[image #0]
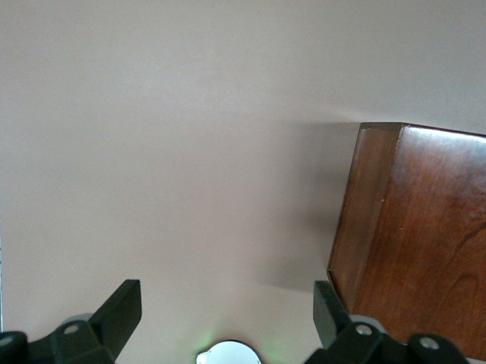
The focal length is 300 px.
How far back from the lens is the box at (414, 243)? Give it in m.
Maybe 0.437 m.
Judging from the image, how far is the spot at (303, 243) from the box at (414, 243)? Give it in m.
About 0.272 m.
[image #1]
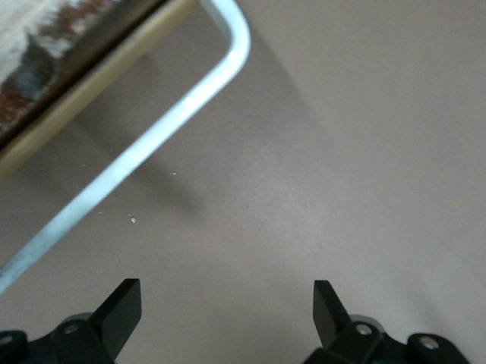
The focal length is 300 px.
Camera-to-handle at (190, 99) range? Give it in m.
Roughly 0.207 m.
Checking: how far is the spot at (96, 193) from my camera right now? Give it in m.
0.184 m or so.
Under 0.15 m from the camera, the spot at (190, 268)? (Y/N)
N
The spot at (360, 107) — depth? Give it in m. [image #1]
Close to 0.301 m.
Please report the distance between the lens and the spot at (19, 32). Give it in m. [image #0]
Roughly 0.649 m from the viewpoint.
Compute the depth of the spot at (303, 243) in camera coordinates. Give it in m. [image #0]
Roughly 0.677 m from the viewpoint.
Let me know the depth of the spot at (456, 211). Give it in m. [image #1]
Estimated at 0.358 m.
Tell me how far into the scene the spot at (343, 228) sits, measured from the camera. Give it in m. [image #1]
0.320 m or so.
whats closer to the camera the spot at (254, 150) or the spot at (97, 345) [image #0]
The spot at (97, 345), by the look of it.
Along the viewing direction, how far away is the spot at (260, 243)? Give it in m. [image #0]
Looks like 0.688 m.
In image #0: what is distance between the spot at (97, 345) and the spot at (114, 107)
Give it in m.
My estimate is 0.659 m.
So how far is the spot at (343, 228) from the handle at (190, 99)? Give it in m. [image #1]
Looks like 0.213 m.
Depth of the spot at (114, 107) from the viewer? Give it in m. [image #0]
Roughly 0.660 m from the viewpoint.
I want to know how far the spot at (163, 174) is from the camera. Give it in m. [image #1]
Looks like 0.261 m.
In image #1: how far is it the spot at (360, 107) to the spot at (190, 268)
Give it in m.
Estimated: 0.235 m.
